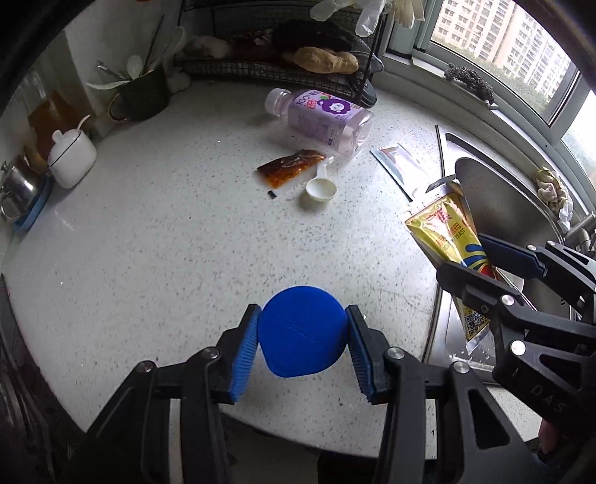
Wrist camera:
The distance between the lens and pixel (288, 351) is ninety-five millimetres.
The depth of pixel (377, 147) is two hundred seventy-six millimetres.
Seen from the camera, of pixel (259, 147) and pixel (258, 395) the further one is pixel (259, 147).
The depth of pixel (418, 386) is fifty-six millimetres.
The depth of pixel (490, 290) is eighty-nine millimetres.
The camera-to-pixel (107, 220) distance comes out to one hundred ninety-seven millimetres.
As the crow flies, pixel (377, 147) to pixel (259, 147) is one hundred fifty-eight millimetres.
